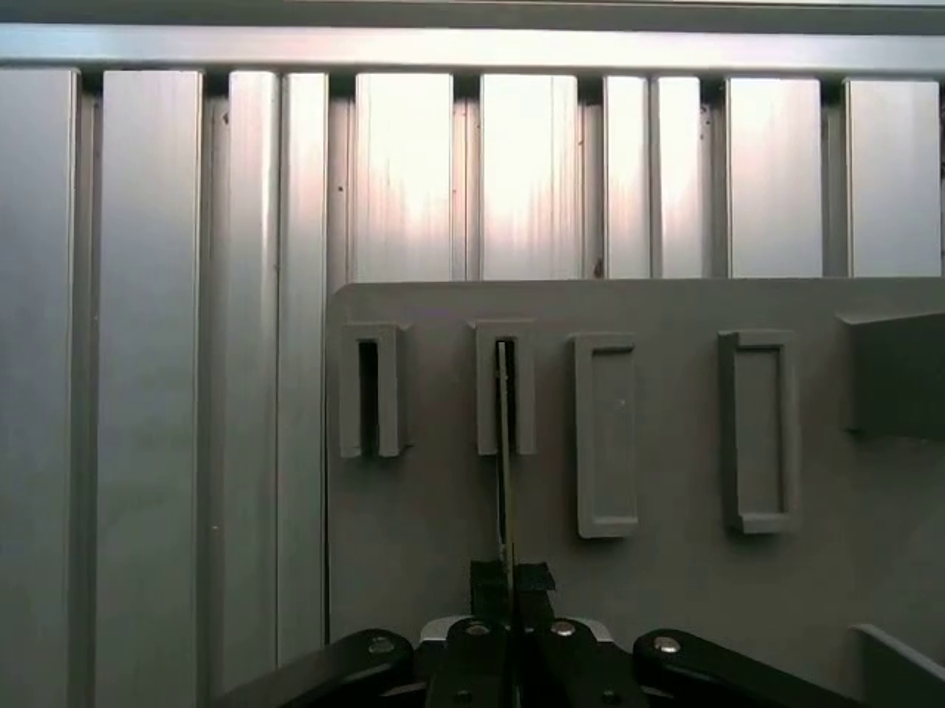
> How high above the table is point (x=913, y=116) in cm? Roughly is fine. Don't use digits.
Zero centimetres
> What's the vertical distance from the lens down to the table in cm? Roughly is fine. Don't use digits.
Eighteen centimetres
